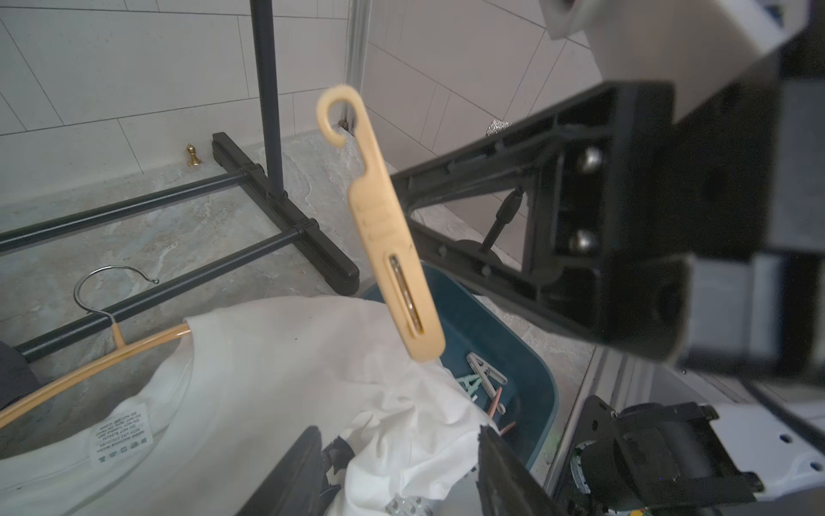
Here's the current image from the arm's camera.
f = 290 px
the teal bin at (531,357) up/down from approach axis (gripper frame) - down: 16.4cm
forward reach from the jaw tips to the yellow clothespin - 1.7cm
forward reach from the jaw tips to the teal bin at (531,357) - 21.2cm
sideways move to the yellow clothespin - left: 0.4cm
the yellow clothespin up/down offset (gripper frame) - up: 6.2cm
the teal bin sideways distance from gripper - right: 16.1cm
